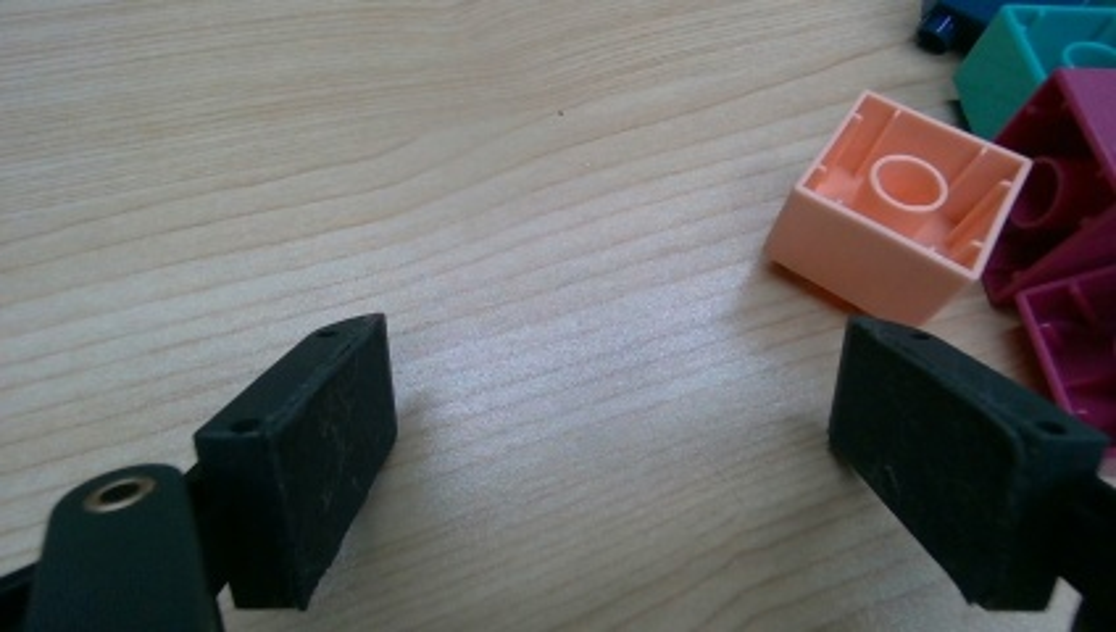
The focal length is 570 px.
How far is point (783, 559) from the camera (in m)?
0.093
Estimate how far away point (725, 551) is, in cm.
9.3
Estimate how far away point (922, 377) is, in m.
0.070
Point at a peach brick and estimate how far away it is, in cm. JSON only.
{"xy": [906, 214], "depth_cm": 9.8}
